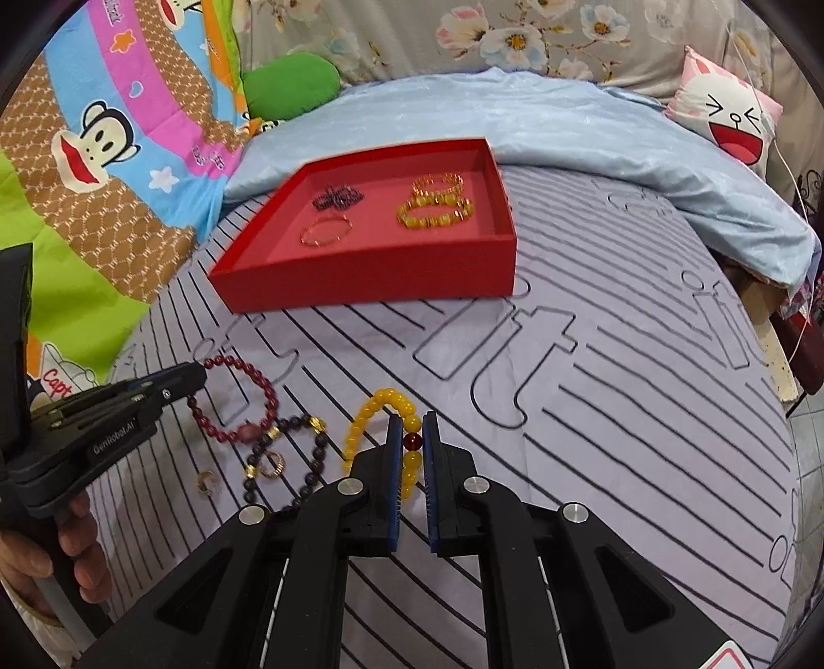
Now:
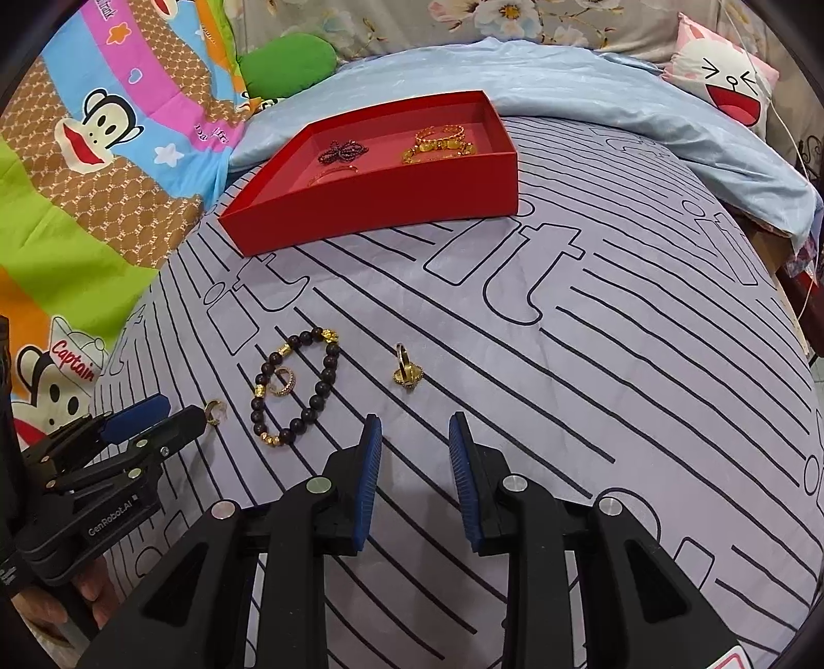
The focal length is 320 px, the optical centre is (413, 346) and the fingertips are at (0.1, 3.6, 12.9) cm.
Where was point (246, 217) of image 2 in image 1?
[231, 279]
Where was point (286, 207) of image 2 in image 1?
[272, 274]
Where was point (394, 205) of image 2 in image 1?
[386, 281]
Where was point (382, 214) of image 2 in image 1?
[373, 289]
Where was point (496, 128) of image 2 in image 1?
[495, 187]
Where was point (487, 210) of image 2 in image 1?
[481, 291]
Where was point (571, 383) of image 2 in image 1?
[548, 490]
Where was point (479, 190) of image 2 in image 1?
[474, 271]
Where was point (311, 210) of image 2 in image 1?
[300, 279]
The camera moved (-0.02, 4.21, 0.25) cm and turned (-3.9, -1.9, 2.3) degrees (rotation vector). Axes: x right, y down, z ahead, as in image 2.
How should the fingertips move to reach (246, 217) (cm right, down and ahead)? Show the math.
Same point in image 1: (231, 279)
Lens distortion: too large to triangulate
Depth by eye ≈ 21.8 cm
Right of the camera ≈ -13.5 cm
Down from the camera ≈ -10.5 cm
Offset = (right, down, depth) - fingertips = (-13.5, -10.5, 21.8) - (0.1, 3.6, 12.9) = (-13.6, -14.1, 8.9) cm
Between the fingers? no
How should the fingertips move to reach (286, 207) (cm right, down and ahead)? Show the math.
Same point in image 1: (272, 274)
Lens distortion: too large to triangulate
Depth by eye ≈ 21.1 cm
Right of the camera ≈ -9.6 cm
Down from the camera ≈ -10.5 cm
Offset = (right, down, depth) - fingertips = (-9.6, -10.5, 21.1) - (0.1, 3.6, 12.9) = (-9.7, -14.1, 8.2) cm
Between the fingers? no
